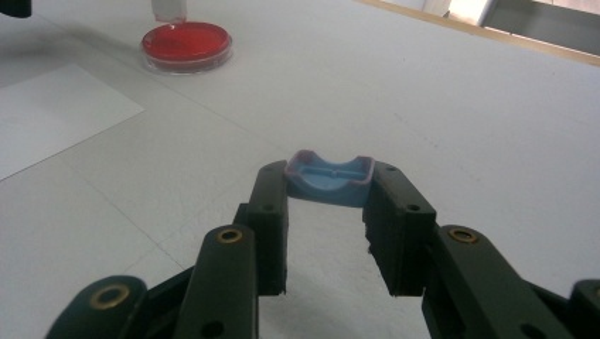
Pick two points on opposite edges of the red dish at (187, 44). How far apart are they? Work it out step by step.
True size ~ 7.2 cm
Edges: (143, 48), (229, 48)
Apparent size = 229 - 143 = 86 px
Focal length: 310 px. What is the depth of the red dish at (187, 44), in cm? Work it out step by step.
Depth = focal length * true size / apparent size = 310 * 7.2 / 86 = 26.0 cm
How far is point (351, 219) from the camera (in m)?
0.16
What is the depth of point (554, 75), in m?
0.29
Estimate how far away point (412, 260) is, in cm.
7.3
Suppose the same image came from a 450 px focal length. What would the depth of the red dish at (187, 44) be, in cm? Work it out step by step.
Depth = focal length * true size / apparent size = 450 * 7.2 / 86 = 37.7 cm
